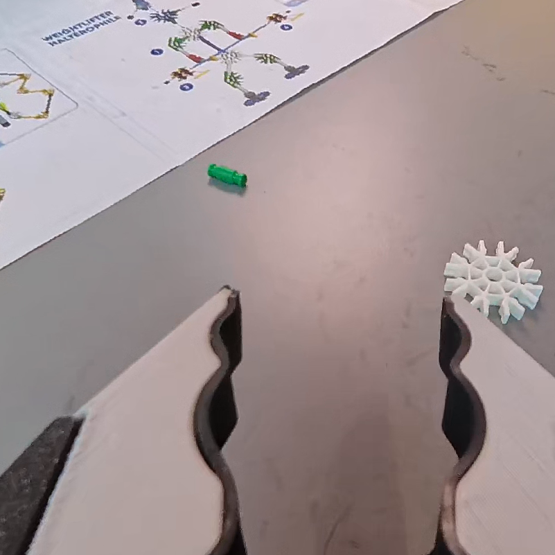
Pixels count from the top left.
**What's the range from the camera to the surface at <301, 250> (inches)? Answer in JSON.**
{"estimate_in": 9.3}

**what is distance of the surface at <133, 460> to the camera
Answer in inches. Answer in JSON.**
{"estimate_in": 3.4}

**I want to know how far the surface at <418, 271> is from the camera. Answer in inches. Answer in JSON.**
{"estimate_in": 8.8}

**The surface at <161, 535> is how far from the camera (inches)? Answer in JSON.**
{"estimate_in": 2.8}

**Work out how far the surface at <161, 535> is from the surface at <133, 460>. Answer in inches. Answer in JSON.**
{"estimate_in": 0.6}

